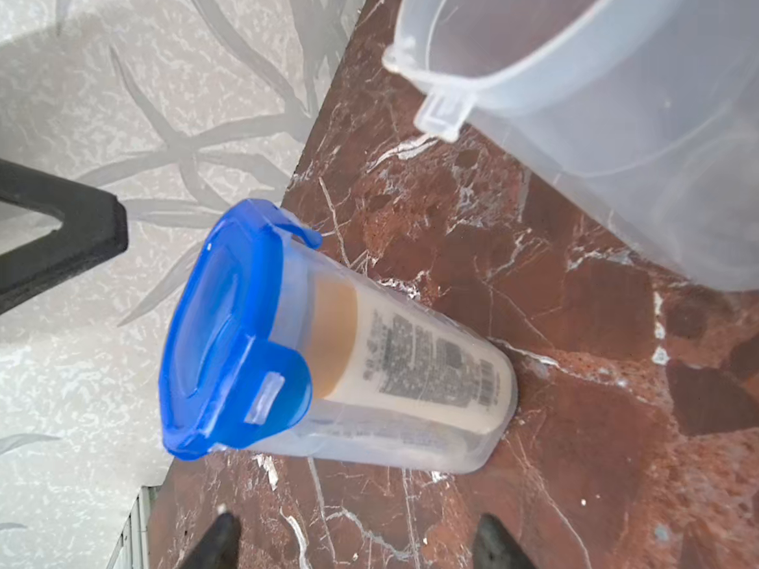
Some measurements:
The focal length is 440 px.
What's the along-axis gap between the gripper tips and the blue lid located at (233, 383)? Something like 1.5 in.
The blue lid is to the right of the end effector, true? No
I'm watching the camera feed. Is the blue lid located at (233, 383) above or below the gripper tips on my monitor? The blue lid located at (233, 383) appears above the gripper tips in the photo.
